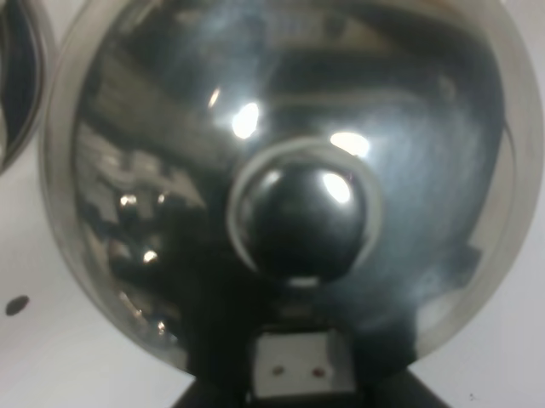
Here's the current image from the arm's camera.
Question: Looking at this photo, what's the depth of point (45, 72)?
a) 10.8 centimeters b) 16.3 centimeters c) 7.2 centimeters
Answer: b)

Question: Let me know how far beyond point (24, 325) point (123, 350) sits along the viewing direction.
a) 10.4 centimeters b) 5.3 centimeters c) 2.7 centimeters d) 1.4 centimeters
Answer: b)

Question: Which is at less depth: point (26, 252) or point (51, 67)?
a) point (51, 67) b) point (26, 252)
Answer: a)

Question: From where this photo was taken, how far away is point (12, 349)?
a) 22.6 centimeters b) 42.8 centimeters
Answer: a)

